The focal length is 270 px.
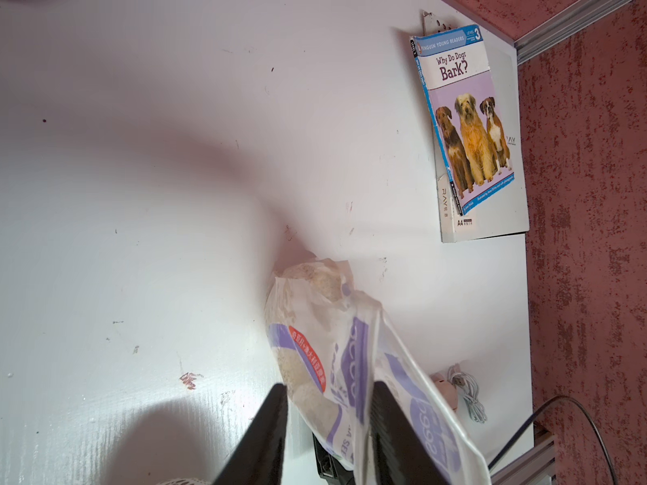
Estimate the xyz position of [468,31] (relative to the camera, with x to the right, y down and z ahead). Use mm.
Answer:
(210, -287, 388)

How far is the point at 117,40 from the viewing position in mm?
225

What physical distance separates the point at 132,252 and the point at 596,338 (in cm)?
69.6

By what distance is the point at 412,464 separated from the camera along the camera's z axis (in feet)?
0.200

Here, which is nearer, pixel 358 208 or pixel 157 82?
pixel 157 82

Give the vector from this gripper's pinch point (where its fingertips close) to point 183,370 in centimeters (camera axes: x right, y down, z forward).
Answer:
(-12.3, 5.3, 14.3)

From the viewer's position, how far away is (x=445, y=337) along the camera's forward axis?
0.393 m

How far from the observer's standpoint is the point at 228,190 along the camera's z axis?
0.857 ft

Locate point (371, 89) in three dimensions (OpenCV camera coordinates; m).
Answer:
(0.062, -0.184, 0.347)

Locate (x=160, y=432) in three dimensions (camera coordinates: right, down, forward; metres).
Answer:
(-0.134, 0.147, 0.229)

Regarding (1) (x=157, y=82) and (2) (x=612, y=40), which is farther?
(2) (x=612, y=40)

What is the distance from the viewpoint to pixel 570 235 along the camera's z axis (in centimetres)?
50.1

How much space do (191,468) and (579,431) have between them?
649mm

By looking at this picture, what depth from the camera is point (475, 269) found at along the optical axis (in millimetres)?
432

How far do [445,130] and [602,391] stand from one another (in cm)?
50.6

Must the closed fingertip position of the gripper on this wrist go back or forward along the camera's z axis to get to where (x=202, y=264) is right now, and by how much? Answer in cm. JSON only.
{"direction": "forward", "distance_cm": 15.2}

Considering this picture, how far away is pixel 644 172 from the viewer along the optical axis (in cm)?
41.9

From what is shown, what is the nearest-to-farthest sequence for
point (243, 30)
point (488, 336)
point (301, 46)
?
point (243, 30) → point (301, 46) → point (488, 336)

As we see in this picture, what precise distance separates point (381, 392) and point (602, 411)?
63.9 cm

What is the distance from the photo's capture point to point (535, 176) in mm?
552

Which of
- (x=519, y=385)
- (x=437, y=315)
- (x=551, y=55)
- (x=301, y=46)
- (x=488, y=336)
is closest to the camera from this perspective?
(x=301, y=46)

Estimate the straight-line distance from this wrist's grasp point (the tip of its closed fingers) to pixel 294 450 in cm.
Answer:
24.1

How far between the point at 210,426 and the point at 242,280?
0.123m

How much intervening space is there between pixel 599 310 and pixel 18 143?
2.519 feet

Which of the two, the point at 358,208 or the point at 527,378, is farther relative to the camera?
the point at 527,378

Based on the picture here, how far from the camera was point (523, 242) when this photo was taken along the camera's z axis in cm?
50.5

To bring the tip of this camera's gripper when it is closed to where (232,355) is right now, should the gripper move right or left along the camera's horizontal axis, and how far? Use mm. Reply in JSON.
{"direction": "left", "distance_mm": 87}
